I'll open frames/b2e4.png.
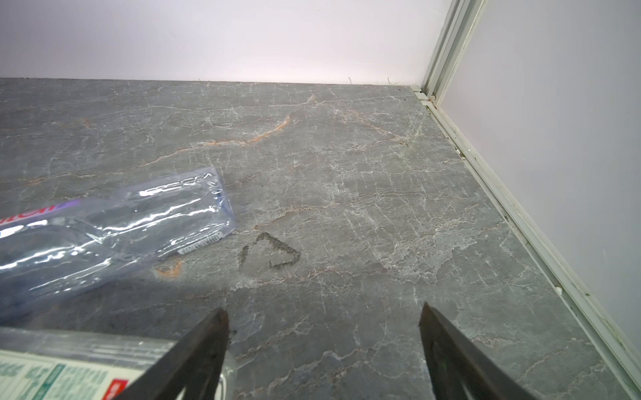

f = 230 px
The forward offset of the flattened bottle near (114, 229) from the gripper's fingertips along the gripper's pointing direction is 5.7 centimeters.
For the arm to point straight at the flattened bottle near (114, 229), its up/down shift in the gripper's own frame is 0.4 centimeters up.
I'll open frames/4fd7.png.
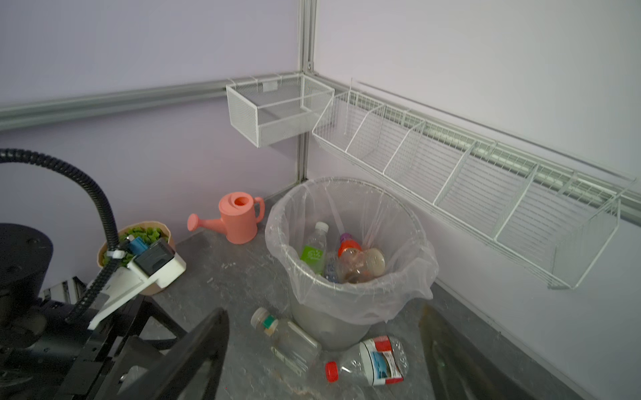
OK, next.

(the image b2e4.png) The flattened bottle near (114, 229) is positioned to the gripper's left.
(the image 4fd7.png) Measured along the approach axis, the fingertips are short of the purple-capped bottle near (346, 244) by 35.2 centimeters.
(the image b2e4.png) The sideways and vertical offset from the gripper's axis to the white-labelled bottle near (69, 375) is 9.6 centimeters to the left and 1.0 centimeters down.
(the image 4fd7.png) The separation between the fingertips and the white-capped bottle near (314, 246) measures 44.6 centimeters.
